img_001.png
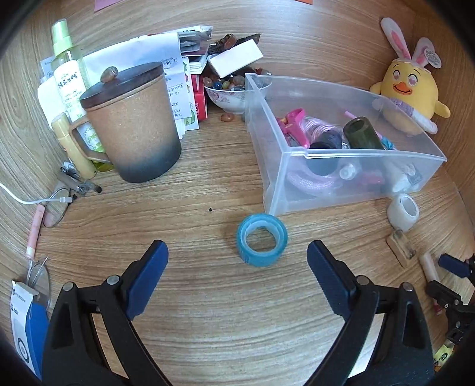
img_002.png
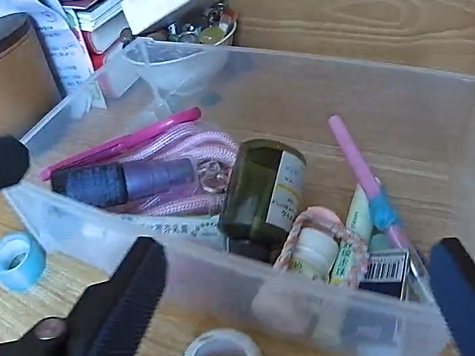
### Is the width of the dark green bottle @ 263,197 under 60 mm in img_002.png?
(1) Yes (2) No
(1)

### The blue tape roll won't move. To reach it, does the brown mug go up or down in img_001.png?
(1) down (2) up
(1)

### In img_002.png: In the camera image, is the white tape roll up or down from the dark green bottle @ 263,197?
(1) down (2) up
(1)

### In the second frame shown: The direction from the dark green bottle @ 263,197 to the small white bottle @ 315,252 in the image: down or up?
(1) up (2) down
(2)

